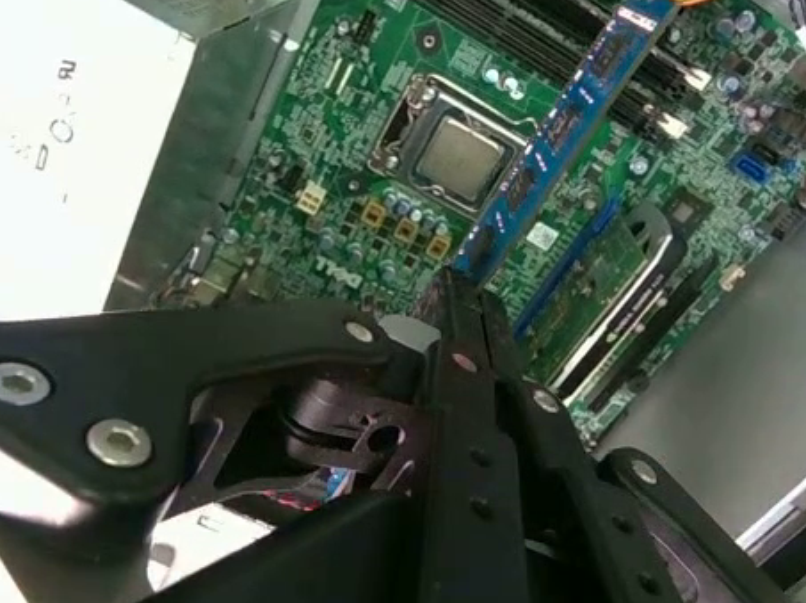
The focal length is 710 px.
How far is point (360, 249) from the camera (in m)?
0.363
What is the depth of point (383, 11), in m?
0.307
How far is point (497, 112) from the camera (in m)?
0.323
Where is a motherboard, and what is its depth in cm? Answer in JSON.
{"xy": [442, 48], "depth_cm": 31.4}
